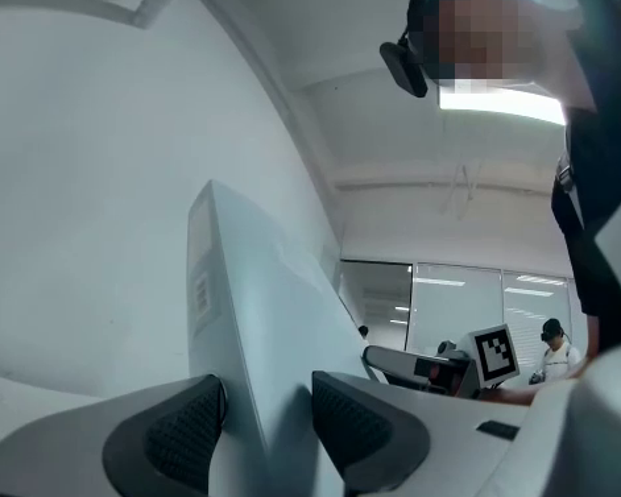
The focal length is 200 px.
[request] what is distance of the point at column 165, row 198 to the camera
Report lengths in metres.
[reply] 0.517 metres, roughly.
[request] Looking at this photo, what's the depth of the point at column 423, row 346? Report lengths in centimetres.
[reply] 189.5 centimetres, roughly.
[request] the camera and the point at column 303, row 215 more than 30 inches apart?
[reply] yes
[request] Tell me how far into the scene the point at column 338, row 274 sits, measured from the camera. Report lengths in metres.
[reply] Roughly 2.517 metres.
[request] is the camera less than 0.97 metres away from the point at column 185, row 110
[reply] yes
